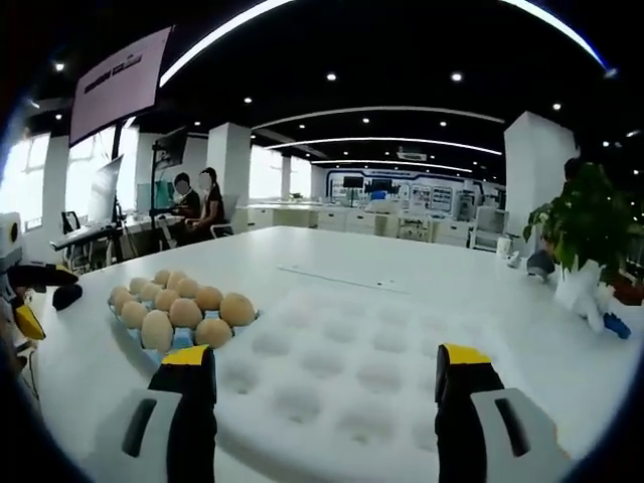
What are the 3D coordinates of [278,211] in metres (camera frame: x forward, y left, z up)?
(3.388, 0.777, 0.618)

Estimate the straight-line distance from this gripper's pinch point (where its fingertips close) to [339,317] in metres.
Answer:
0.121

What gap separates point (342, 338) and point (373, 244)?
0.665m

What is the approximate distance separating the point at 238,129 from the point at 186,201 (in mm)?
2624

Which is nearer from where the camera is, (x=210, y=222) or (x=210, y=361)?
(x=210, y=361)

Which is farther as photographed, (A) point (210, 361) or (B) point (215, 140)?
(B) point (215, 140)

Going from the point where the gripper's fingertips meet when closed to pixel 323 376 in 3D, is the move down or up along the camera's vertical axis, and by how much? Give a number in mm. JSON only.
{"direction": "down", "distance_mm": 49}

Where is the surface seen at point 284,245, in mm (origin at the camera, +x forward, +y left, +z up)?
(747, 147, 16)

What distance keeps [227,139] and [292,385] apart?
481.9 cm

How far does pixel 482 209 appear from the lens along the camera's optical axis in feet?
7.311

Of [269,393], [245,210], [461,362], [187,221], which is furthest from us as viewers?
[245,210]

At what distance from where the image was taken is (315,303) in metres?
0.277

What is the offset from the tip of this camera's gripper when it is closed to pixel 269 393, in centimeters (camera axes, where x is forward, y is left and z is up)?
(0.1, 5.4, -5.3)

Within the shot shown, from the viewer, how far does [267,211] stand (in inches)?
132.27

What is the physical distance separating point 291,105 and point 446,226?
11.608 ft

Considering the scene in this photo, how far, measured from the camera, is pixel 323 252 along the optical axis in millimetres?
682

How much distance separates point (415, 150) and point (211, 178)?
568.1 cm

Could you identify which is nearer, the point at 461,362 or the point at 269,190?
the point at 461,362

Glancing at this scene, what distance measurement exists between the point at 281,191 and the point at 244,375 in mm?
6434

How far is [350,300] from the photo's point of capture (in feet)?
0.953

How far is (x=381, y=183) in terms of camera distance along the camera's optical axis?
18.142 ft

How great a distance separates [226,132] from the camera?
144.71 inches

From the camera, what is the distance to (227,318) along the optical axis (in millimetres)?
214

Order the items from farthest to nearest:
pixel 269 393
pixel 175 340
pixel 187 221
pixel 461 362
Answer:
pixel 187 221
pixel 175 340
pixel 269 393
pixel 461 362

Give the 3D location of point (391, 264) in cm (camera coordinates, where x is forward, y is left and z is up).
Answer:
(57.9, -18.7, -4.1)

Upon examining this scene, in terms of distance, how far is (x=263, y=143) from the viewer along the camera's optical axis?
17.903 ft

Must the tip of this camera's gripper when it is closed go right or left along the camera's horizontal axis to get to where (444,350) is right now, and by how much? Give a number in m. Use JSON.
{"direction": "right", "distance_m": 0.049}
